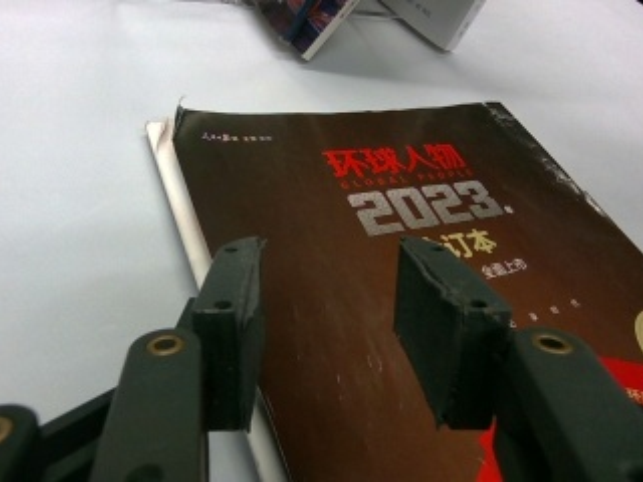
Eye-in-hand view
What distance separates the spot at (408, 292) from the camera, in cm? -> about 9.5 cm
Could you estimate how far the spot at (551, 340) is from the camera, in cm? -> about 7.0 cm
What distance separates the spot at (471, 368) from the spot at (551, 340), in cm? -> about 1.3 cm
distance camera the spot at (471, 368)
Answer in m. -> about 0.075 m
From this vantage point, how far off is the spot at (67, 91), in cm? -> about 18.8 cm
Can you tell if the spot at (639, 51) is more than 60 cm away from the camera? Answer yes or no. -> no
